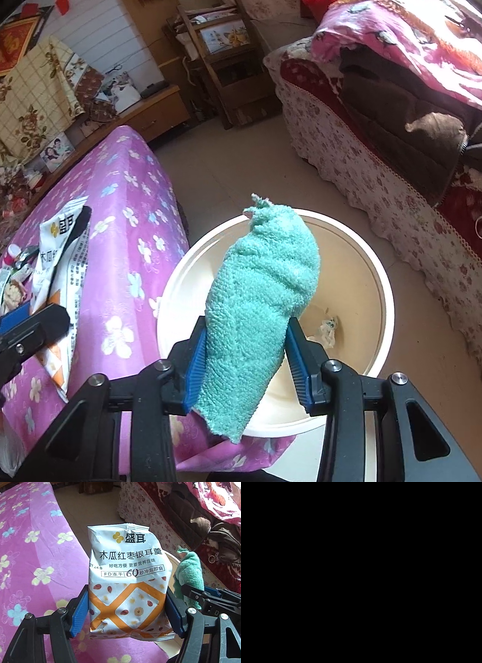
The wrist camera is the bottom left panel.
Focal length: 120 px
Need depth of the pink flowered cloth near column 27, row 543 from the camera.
approximately 19.0 centimeters
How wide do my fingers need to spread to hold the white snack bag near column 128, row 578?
approximately 7.4 centimeters
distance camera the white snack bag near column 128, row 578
approximately 10.9 centimeters
